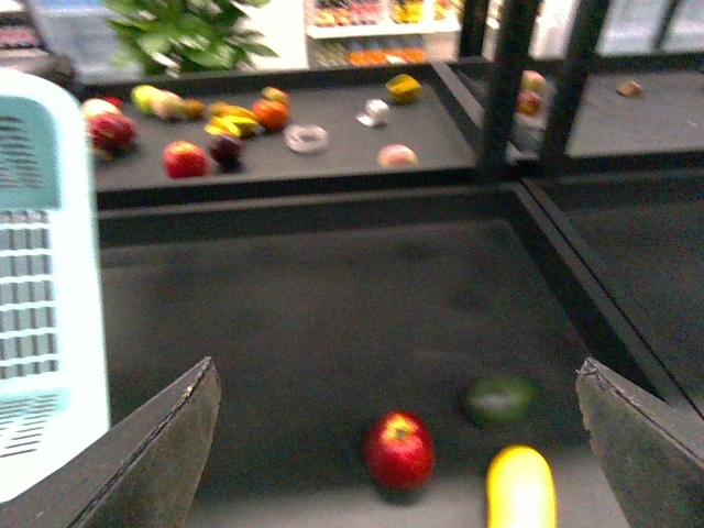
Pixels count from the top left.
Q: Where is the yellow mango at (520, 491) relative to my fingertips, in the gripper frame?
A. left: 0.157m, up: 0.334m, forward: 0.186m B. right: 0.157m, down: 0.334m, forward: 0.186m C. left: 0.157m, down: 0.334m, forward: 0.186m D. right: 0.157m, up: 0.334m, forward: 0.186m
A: B
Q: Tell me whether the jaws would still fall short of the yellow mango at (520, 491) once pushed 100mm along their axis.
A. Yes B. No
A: A
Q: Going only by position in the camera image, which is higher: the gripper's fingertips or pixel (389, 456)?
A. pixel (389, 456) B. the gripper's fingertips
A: B
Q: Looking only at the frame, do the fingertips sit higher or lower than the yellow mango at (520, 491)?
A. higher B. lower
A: A
